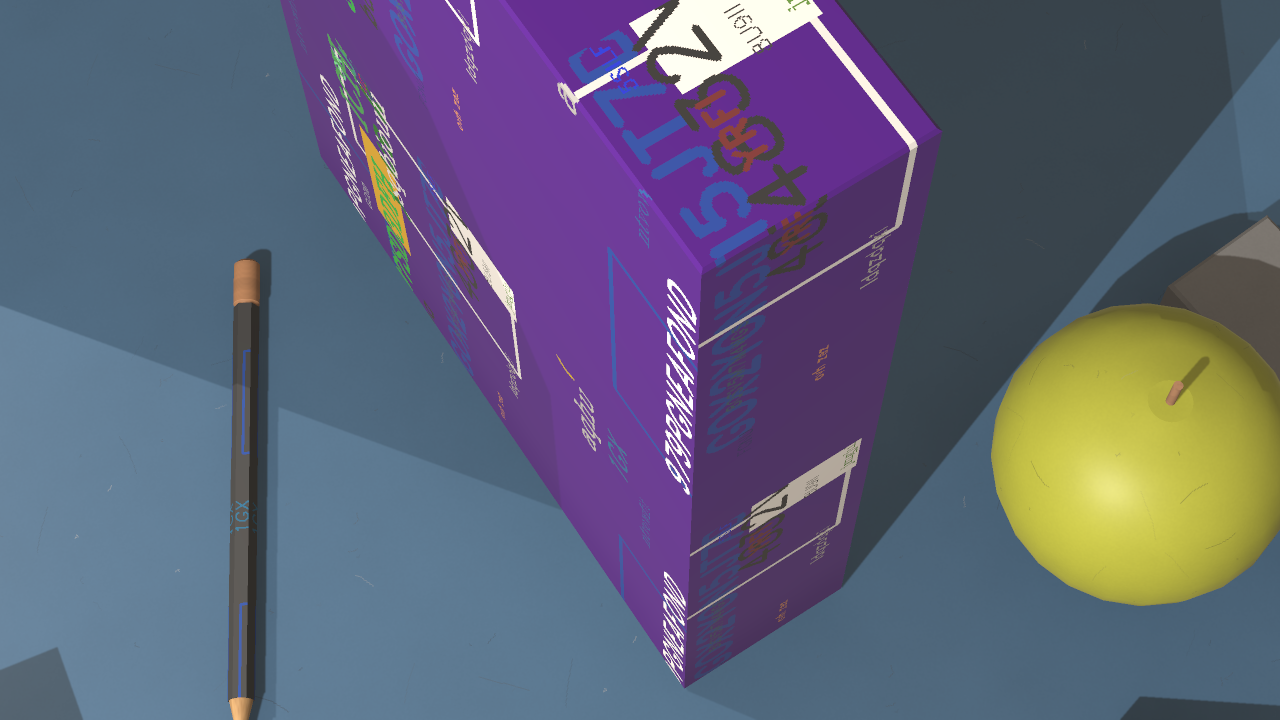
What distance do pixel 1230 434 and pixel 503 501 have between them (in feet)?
0.662

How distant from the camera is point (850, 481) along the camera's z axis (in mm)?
599

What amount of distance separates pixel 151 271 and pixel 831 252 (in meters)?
0.318

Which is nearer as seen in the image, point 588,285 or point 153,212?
point 588,285

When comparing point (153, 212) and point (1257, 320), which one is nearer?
point (1257, 320)

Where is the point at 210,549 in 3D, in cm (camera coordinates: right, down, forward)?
(-12.0, 5.3, 68.9)

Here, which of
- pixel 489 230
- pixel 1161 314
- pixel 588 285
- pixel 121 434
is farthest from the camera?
pixel 121 434

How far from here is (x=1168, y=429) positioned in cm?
62.3

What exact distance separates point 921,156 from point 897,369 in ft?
0.876

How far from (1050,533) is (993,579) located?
4.9 cm

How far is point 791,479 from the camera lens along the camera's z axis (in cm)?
56.8

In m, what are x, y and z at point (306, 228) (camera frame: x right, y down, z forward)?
(-0.099, -0.039, 0.729)

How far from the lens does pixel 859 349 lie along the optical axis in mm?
518

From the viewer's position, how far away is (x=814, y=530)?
2.022 feet

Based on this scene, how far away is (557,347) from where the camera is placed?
1.893ft

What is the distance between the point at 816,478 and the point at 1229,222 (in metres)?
0.211

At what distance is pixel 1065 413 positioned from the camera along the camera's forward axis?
632mm

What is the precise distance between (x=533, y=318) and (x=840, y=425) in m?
0.080

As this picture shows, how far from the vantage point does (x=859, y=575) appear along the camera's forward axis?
0.685 meters

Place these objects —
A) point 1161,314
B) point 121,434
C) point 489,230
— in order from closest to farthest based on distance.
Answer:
point 489,230, point 1161,314, point 121,434

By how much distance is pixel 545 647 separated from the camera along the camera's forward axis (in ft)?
2.223

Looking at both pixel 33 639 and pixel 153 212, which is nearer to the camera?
pixel 33 639

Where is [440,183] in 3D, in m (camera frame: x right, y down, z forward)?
(-0.048, -0.043, 0.596)
